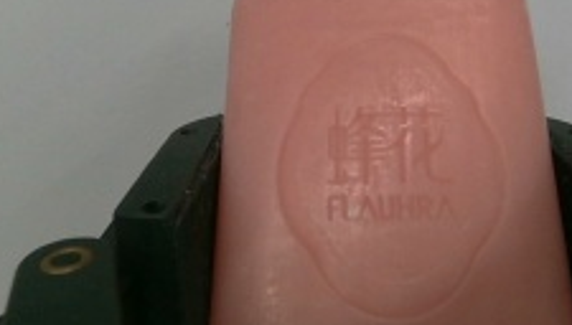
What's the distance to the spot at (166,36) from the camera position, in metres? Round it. Roughly 0.15 metres.
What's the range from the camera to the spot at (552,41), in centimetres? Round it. It's about 14 centimetres away.
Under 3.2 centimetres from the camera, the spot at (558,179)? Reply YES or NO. NO
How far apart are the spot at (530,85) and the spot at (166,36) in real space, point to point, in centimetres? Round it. Looks like 10 centimetres.
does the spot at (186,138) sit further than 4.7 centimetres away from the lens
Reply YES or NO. YES
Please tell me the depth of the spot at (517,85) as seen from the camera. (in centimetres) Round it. I'd say 7 centimetres.
